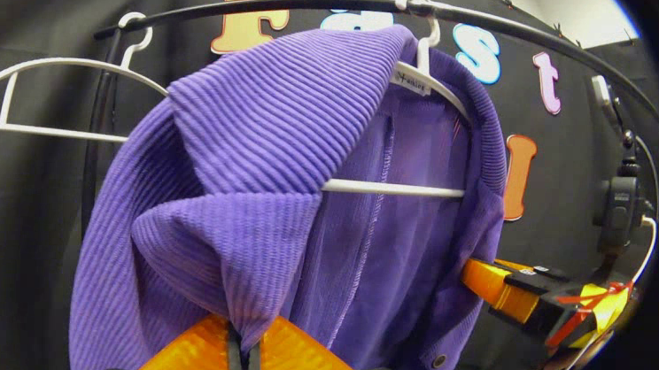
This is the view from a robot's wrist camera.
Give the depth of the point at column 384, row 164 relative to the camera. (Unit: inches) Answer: 8.5 in
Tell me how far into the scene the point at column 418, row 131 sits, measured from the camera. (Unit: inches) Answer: 9.0 in
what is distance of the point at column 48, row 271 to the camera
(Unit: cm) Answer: 39.8 cm
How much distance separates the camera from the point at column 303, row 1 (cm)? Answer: 20.9 cm
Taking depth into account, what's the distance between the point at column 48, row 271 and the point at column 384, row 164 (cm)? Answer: 77.1 cm
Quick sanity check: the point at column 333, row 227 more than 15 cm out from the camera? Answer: yep
